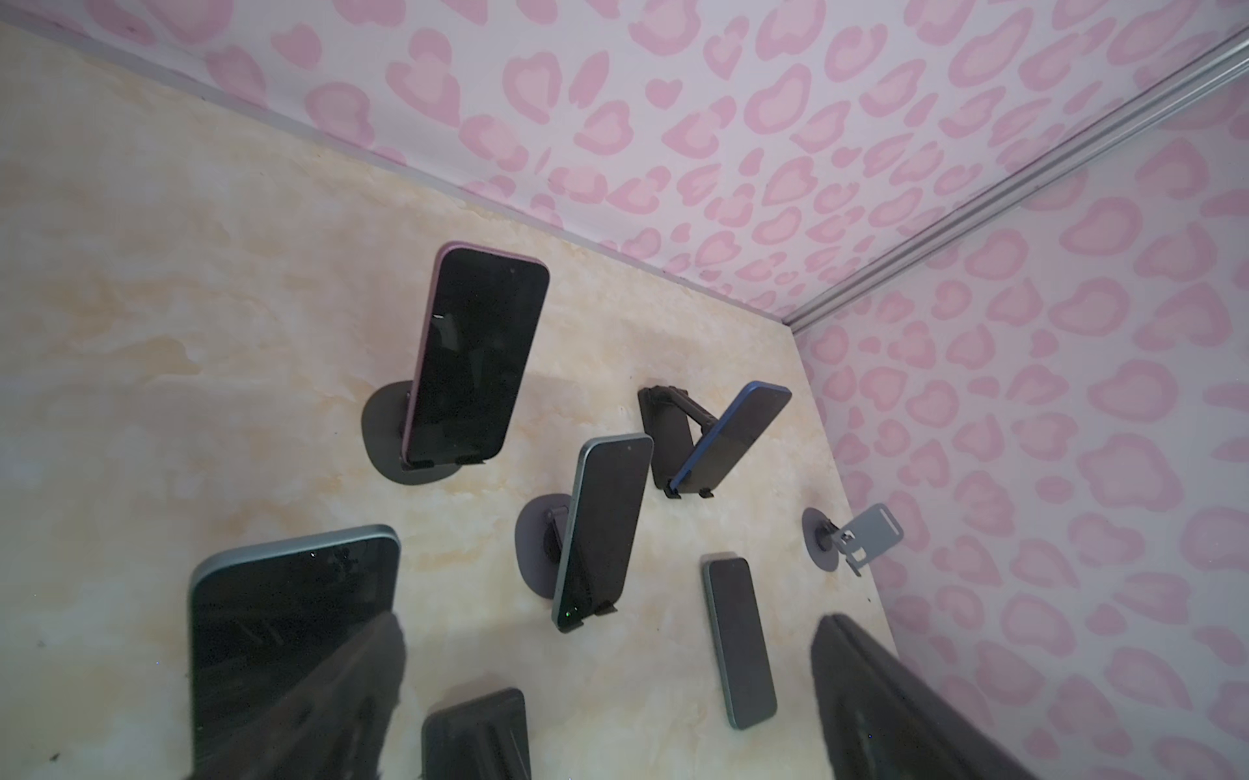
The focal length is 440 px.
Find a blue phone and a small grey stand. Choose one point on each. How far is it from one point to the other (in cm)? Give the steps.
Blue phone: pixel (761, 399), depth ≈ 41.5 cm
Small grey stand: pixel (869, 534), depth ≈ 57.5 cm
Gap across the image ≈ 26.3 cm
Depth gap = 57.5 - 41.5 = 16.0 cm
Straight-line distance = √(gap across the image² + depth gap²) = √(26.3² + 16.0²) = 30.8 cm
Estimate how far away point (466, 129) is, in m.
0.449
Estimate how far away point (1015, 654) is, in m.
0.595
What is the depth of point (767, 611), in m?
0.514
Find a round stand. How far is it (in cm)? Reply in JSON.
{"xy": [535, 532], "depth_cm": 38.0}
